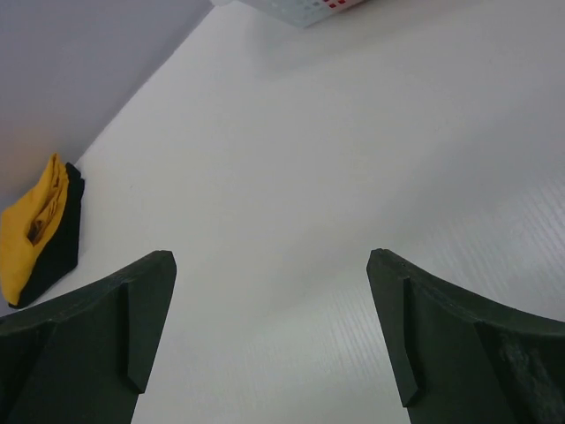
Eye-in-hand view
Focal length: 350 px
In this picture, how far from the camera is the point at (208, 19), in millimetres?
I'd say 533 millimetres.
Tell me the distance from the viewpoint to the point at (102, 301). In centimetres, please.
That's 9 centimetres.
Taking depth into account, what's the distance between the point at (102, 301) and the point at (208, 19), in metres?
0.55 metres or so.
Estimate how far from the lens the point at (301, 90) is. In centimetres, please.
38 centimetres, roughly.
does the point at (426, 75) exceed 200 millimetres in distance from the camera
Yes.
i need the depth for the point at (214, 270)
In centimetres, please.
About 39 centimetres from the camera.
